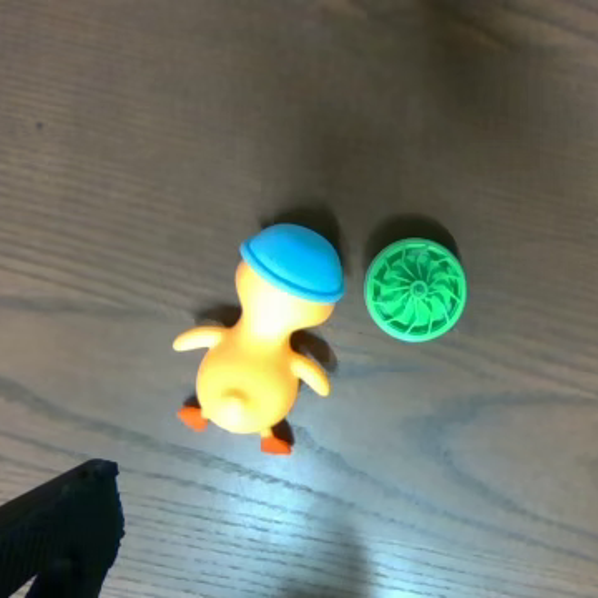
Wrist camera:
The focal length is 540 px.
<question>With y growing downward, would a filter keeping objects whose y is smaller than the y of the small orange-yellow duck at pixel (254, 371) keep the round green ribbed disc at pixel (417, 279)?</question>
<answer>yes</answer>
<question>Using the usual image convention with the origin at the top-left corner, which has a greater row index: the round green ribbed disc at pixel (417, 279) or the small orange-yellow duck at pixel (254, 371)?</question>
<answer>the small orange-yellow duck</answer>
<question>To give the round green ribbed disc at pixel (417, 279) more sideways clearance from the small orange-yellow duck at pixel (254, 371), which way should the round green ribbed disc at pixel (417, 279) be slid in the image, left or right?</question>
<answer>right</answer>
<question>If the robot pushed the round green ribbed disc at pixel (417, 279) sideways toward the small orange-yellow duck at pixel (254, 371), would it push to the left or right, as seen by the camera?</question>
<answer>left</answer>
